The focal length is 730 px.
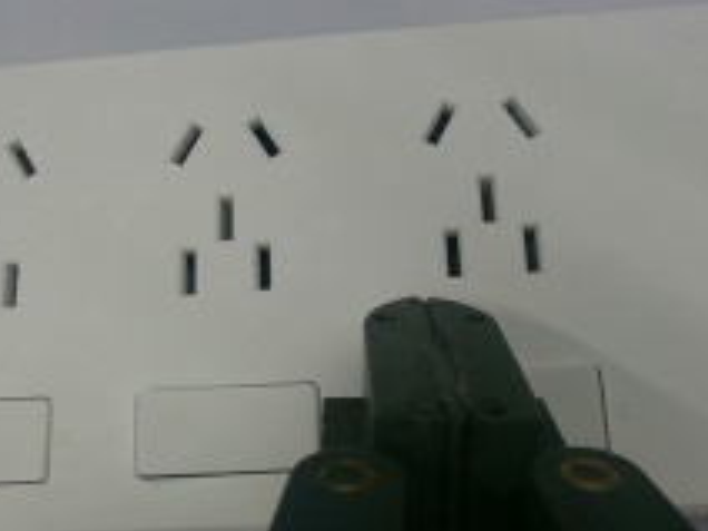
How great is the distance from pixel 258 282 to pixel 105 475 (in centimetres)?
4.0

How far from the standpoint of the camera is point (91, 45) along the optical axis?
168 mm

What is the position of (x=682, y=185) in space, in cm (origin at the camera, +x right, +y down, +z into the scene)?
(5.4, -1.3, 12.0)

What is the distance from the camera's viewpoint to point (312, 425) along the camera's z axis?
11.3cm

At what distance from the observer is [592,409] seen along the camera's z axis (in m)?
0.110

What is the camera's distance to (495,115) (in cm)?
12.6

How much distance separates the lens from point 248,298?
0.395ft

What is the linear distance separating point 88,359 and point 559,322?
0.253 ft

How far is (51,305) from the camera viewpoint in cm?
12.4

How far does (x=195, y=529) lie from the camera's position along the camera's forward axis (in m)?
0.111

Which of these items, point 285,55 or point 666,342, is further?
point 285,55

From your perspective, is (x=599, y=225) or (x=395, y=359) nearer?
(x=395, y=359)

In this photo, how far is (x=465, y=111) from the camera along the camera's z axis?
12.7cm

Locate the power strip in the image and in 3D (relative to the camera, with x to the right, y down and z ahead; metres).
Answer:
[322, 118], at (-0.006, -0.026, 0.129)

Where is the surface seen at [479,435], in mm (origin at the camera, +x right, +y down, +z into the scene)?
(13, 17, 73)

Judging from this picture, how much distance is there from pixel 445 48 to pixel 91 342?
0.080m
